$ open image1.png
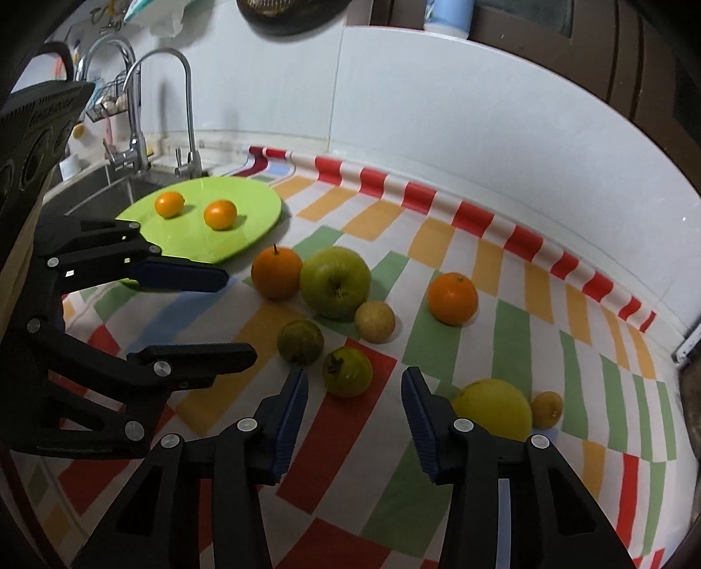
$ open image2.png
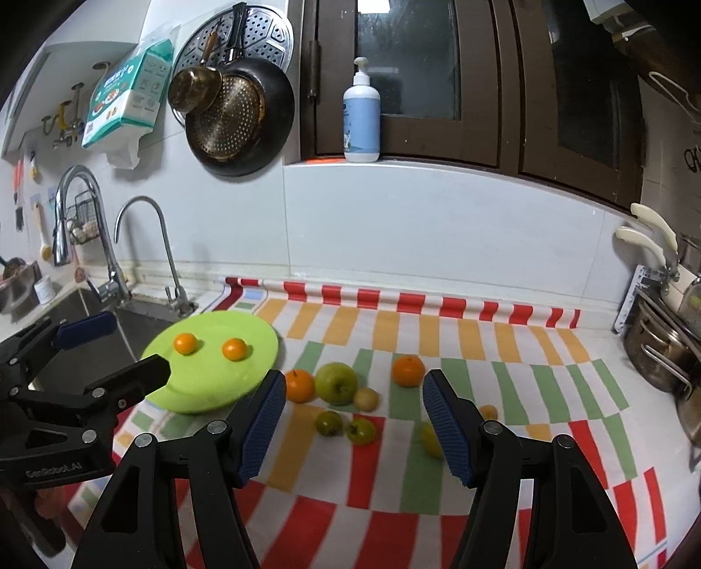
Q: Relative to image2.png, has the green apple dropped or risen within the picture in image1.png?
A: risen
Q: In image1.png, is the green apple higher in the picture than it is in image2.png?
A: yes
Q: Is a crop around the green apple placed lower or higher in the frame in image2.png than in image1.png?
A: lower
